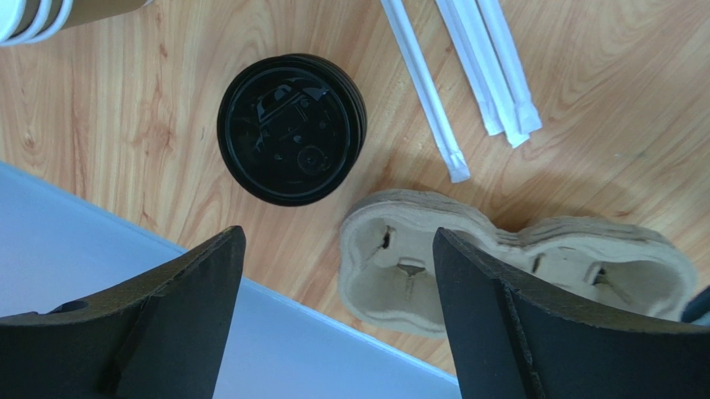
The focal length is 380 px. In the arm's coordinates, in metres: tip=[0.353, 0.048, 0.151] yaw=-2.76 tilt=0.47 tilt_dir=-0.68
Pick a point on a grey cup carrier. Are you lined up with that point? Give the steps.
Grey cup carrier: pixel (467, 221)
Spot straight below the gripper: (389, 132)
Error right in the picture ≈ 0.056 m
Error up in the picture ≈ -0.034 m
Picture right, in the arm's axes = (cos(yaw), sin(yaw)) = (cos(-2.76), sin(-2.76)) = (-0.928, -0.372)
Picture up, in the arm's axes = (-sin(yaw), cos(yaw)) = (0.372, -0.928)
Move = error right × picture right + error up × picture up = 0.056 × (-0.928, -0.372) + (-0.034) × (0.372, -0.928) = (-0.065, 0.011) m
Target = tip + move = (0.353, 0.048) + (-0.065, 0.011) = (0.288, 0.059) m
Distance to move = √((-0.065)² + 0.011²) = 0.066 m
Lined up (within 0.02 m)? 0.066 ≥ 0.02, so no
